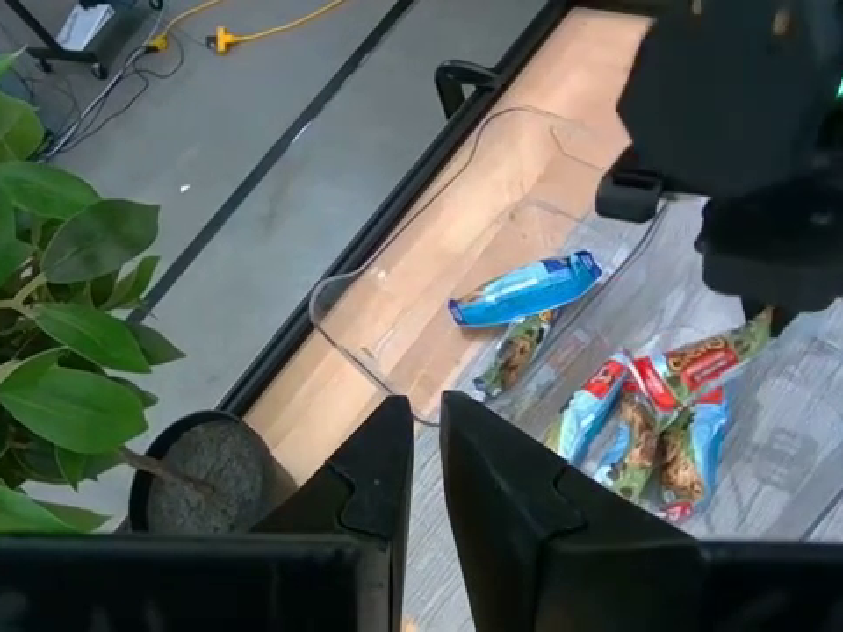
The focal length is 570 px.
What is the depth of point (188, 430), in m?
0.46
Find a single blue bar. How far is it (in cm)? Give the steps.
Pixel: (525, 290)
Edge pixels: (451, 317), (599, 266)
Size in pixels = sqrt((599 - 451)**2 + (317 - 266)**2) = 157 px
Real size ~ 13.0 cm
Depth = focal length * real size / size in pixels = 570 * 13.0 / 157 = 47.2 cm
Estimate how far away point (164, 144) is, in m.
2.37
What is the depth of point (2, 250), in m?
0.18
